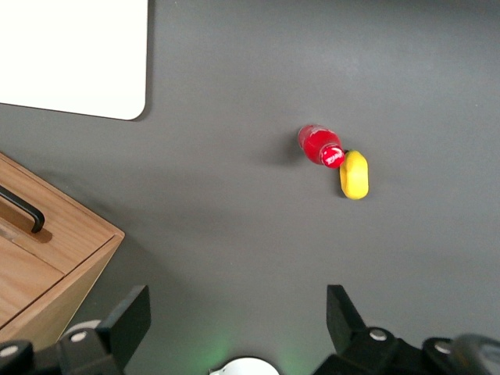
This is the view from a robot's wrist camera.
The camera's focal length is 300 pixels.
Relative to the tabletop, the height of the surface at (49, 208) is 6.1 cm.
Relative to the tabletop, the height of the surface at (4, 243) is 17.2 cm.
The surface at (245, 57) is 0.0 cm above the tabletop.
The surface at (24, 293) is 22.3 cm above the tabletop.
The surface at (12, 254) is 18.2 cm above the tabletop.
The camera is 53.3 cm above the tabletop.
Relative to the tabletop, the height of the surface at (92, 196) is 0.0 cm.
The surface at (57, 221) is 7.9 cm above the tabletop.
